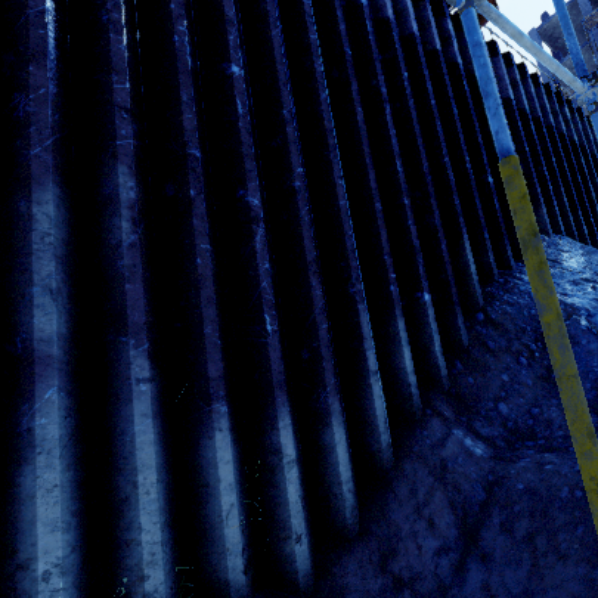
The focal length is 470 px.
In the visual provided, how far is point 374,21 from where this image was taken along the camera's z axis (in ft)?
21.6

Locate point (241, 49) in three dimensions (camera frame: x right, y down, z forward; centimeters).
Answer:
(-50, -231, 477)

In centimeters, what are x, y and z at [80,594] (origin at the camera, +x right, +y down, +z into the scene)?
(-116, 160, 258)

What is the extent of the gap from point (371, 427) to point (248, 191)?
2.26 m

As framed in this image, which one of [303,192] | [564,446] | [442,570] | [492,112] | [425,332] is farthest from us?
[425,332]

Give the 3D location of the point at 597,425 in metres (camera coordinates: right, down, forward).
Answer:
(2.55, 1.08, 3.66)

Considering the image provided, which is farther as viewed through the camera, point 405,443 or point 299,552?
point 405,443

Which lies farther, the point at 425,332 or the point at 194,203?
the point at 425,332

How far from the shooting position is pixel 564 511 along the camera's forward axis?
285 centimetres

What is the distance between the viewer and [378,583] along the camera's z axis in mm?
3055

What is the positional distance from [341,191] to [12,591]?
12.9 ft

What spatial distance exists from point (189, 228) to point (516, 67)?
8.05 meters

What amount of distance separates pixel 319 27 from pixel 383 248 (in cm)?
284

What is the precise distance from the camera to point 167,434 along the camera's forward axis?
3.16m

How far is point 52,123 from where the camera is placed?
3.43 meters

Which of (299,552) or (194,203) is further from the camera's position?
(194,203)

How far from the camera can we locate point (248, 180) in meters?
4.17

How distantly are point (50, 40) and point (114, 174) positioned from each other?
101 centimetres

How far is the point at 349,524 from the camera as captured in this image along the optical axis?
137 inches

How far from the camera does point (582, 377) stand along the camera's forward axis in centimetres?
428

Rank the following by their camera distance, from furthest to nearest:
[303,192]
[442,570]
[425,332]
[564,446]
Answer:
[425,332] > [303,192] > [564,446] > [442,570]

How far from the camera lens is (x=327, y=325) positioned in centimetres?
408

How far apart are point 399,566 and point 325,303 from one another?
2220 millimetres
